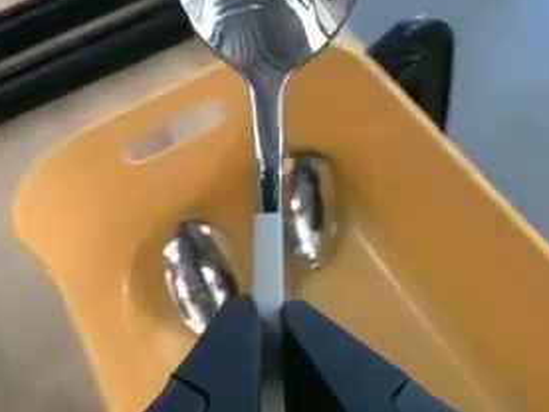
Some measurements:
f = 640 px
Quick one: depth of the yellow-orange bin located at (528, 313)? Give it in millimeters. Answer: 207 mm
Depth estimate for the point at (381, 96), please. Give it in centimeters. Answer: 22.6 cm
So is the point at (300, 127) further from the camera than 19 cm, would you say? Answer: Yes
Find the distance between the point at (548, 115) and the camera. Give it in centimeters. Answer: 126.8 cm
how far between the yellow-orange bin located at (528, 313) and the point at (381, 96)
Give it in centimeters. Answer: 8.5 cm
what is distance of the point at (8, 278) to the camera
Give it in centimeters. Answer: 29.5 cm
